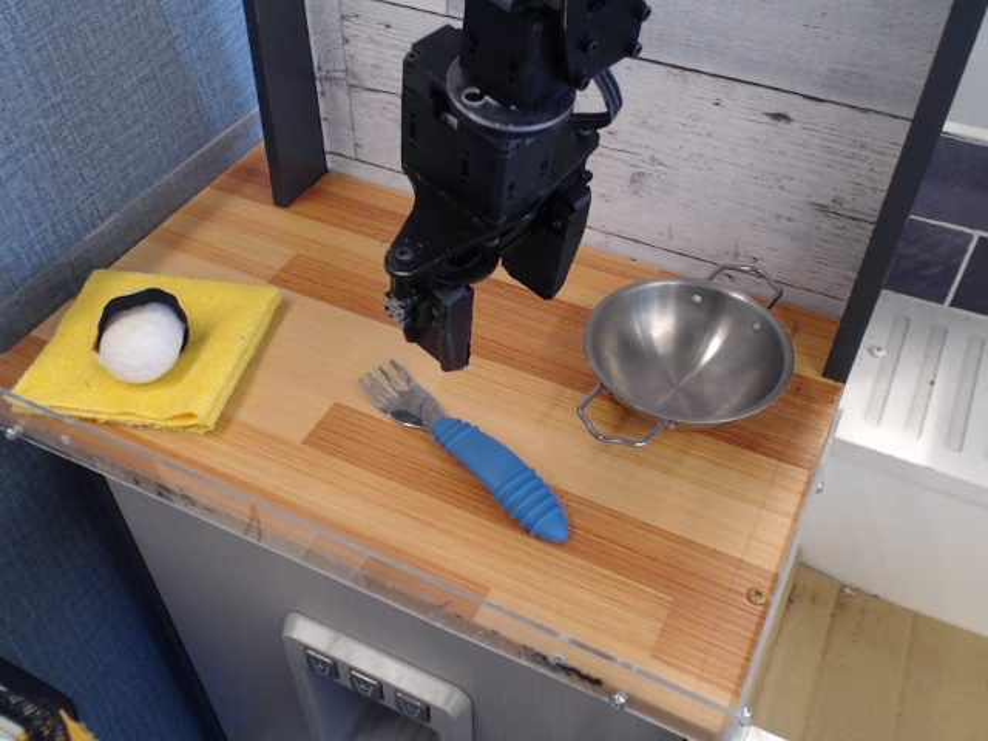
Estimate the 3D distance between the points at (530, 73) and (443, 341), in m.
0.102
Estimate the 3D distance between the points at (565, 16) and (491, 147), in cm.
5.2
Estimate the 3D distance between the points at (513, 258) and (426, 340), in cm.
5.7
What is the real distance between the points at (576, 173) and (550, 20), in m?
0.098
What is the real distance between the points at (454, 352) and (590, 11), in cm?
13.2
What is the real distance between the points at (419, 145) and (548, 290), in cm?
9.2
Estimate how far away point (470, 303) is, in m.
0.322
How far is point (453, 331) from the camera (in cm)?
32.5
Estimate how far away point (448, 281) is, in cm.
31.5
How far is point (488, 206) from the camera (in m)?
0.306
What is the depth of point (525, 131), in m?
0.276
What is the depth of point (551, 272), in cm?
37.2
